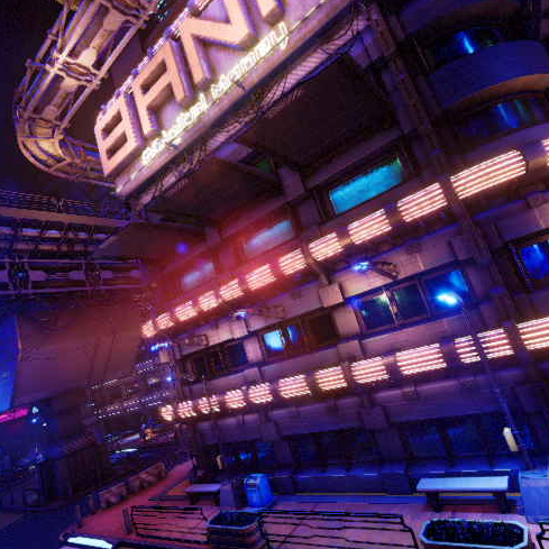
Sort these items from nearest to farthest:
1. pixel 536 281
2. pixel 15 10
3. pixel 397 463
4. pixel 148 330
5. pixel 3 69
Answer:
1. pixel 536 281
2. pixel 397 463
3. pixel 148 330
4. pixel 15 10
5. pixel 3 69

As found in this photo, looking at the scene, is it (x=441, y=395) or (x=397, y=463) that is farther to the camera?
(x=397, y=463)

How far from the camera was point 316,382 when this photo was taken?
1370cm

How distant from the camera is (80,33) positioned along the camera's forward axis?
17.5 meters

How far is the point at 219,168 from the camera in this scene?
12800 millimetres

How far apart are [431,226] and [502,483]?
775 centimetres

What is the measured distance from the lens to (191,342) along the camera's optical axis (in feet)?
61.9

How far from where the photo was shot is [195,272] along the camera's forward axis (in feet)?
64.3

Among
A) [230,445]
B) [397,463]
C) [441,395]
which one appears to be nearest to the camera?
[441,395]

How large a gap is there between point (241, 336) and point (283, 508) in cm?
706

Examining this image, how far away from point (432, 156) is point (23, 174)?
8005 centimetres

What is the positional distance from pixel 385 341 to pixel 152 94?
627 inches

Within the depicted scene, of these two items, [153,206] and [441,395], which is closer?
[441,395]

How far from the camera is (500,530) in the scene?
810 cm

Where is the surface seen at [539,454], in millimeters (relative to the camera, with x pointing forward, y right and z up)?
(11199, 7856, -5348)

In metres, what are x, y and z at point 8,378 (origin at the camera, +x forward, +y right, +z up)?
(25.32, -19.51, -7.63)

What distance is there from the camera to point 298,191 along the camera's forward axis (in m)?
14.9

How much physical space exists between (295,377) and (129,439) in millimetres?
41336

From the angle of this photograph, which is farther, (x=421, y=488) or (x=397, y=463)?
(x=397, y=463)

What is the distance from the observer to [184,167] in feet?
59.8

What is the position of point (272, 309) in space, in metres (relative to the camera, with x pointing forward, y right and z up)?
(15.05, -0.14, -1.45)

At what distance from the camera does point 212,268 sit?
18861 millimetres

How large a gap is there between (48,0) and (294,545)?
90.7 metres
